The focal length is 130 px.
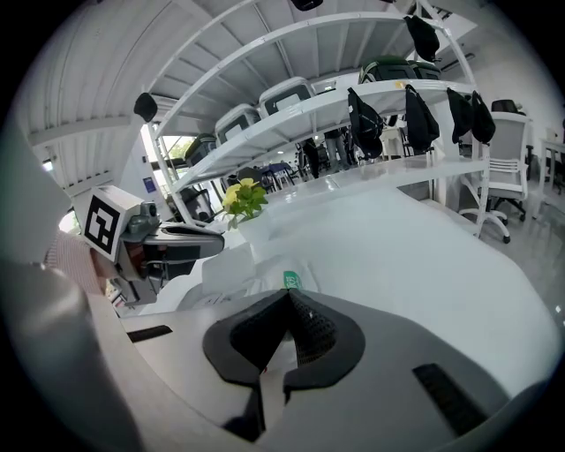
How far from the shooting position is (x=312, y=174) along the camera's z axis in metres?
3.148

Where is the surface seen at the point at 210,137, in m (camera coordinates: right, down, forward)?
(-0.530, -0.604, 0.739)

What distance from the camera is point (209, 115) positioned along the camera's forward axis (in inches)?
29.85

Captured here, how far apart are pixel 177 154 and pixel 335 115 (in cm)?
601.0

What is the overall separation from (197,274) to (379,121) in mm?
757

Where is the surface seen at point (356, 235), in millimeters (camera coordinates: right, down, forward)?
(117, 17, 214)

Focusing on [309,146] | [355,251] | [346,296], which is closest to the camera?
[346,296]

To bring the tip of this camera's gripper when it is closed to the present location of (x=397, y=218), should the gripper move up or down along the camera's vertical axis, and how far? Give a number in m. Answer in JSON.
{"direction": "up", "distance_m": 0.066}

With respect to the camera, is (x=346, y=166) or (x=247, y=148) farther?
(x=346, y=166)

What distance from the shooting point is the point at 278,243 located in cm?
29.2

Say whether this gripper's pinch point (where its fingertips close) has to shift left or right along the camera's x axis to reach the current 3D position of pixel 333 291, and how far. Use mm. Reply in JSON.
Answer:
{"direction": "right", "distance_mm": 59}

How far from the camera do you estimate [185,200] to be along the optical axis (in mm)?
1389

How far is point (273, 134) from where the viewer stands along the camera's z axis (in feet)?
2.111

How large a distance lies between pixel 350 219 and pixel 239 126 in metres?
0.783

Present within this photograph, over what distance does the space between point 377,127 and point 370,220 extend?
395 mm

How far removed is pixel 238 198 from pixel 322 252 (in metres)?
0.204

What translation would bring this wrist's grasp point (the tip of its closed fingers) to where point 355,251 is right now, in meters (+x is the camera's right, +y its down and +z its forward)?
(0.106, -0.015, 0.077)

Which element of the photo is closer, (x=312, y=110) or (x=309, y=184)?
(x=312, y=110)

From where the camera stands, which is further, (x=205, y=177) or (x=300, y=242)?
(x=205, y=177)

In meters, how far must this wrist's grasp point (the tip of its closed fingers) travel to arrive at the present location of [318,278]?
0.078

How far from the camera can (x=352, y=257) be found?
175mm

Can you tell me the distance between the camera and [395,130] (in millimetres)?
2086

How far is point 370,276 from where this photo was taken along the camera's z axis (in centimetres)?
13.6

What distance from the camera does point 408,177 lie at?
17.86 inches

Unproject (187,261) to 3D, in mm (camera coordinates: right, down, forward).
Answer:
(-130, 47, 145)

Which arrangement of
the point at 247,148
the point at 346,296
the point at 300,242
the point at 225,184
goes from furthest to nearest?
the point at 225,184, the point at 247,148, the point at 300,242, the point at 346,296

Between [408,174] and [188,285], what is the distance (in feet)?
2.913
